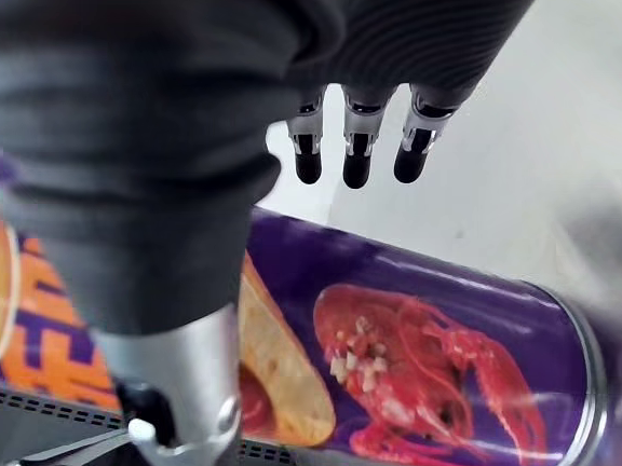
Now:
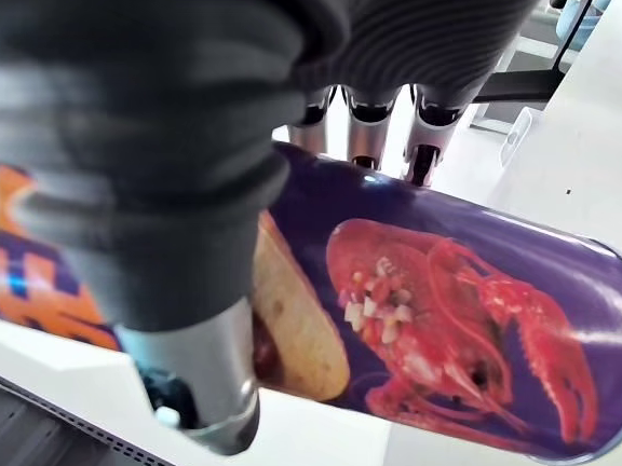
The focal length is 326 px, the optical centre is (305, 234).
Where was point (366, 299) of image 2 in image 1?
moved
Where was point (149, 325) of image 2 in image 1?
on the gripper
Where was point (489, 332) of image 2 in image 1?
moved
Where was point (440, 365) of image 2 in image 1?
moved
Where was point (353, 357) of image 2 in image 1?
moved
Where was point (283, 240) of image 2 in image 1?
moved
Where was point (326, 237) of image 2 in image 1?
moved
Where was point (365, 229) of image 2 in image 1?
moved
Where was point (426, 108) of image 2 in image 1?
on the gripper
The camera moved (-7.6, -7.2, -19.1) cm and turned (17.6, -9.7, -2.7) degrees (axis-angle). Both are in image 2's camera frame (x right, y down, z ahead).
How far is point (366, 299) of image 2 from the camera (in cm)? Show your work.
Same point in image 1: it moved, so can't triangulate
Depth by eye ≈ 9.2 cm
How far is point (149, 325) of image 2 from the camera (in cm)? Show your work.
Same point in image 1: it moves with the camera, so can't triangulate
Depth by eye ≈ 6.2 cm
